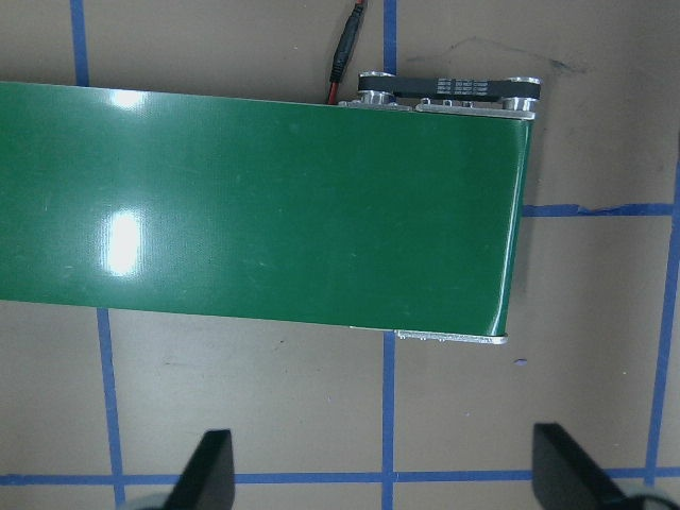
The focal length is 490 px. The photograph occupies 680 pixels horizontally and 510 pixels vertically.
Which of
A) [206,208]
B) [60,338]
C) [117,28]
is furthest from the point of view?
[60,338]

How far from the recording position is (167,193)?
337mm

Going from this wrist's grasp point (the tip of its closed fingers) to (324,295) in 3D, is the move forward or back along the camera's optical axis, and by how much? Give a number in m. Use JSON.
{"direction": "forward", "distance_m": 0.188}

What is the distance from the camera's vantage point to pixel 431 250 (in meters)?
0.343

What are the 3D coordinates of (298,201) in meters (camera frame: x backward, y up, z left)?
(-0.338, 0.035, 0.033)

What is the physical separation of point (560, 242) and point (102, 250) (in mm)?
358

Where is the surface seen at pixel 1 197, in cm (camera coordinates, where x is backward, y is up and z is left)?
(-33.6, 3.8, 23.8)

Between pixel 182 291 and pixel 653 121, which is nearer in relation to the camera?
pixel 182 291

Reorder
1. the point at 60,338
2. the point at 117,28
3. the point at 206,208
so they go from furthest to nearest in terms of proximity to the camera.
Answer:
the point at 60,338, the point at 117,28, the point at 206,208

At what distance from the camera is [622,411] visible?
0.439 m

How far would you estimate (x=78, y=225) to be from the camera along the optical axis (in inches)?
13.38

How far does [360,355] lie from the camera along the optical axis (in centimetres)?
42.9

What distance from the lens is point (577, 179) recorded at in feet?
1.327

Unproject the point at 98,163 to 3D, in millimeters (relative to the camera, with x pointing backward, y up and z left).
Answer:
(-334, 60, 169)

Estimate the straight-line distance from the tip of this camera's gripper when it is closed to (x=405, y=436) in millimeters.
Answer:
304

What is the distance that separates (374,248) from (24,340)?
0.320 m

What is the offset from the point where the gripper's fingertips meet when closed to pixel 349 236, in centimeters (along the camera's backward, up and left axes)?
(-18.2, 7.1, 0.9)

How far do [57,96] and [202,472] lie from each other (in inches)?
11.99

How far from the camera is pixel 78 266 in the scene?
1.127 ft

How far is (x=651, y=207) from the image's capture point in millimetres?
409

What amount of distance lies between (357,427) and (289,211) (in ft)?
0.711

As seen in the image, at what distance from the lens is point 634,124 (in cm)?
39.7

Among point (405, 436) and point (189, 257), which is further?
point (405, 436)

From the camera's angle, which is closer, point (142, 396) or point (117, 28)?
point (117, 28)

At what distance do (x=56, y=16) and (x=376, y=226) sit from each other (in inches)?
11.81

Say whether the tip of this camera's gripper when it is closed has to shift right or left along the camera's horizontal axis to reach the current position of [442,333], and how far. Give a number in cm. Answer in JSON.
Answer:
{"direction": "right", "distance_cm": 5.8}

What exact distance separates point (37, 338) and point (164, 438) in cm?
14.0
